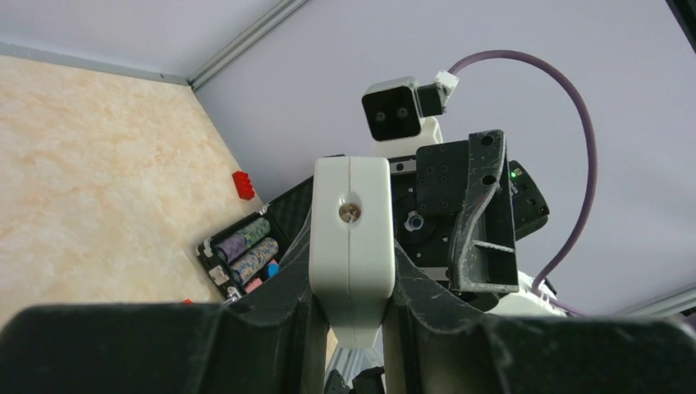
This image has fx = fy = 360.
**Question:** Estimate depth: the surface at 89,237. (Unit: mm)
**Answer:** 446 mm from the camera.

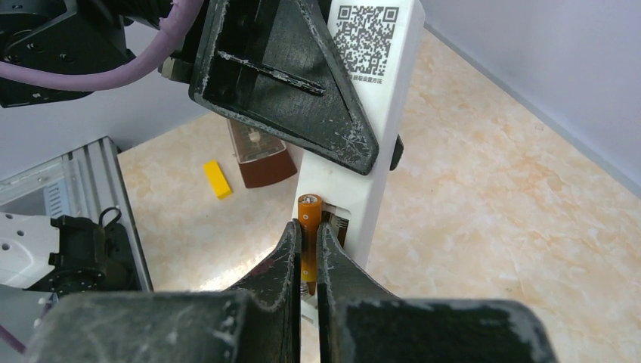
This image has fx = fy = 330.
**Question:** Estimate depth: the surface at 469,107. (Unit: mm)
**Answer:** 610 mm from the camera.

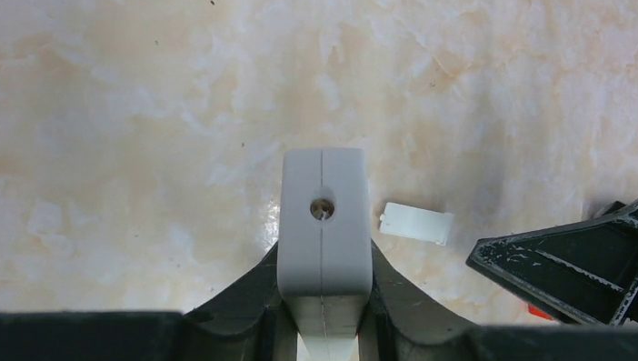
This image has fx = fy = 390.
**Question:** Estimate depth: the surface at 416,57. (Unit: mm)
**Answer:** 307 mm from the camera.

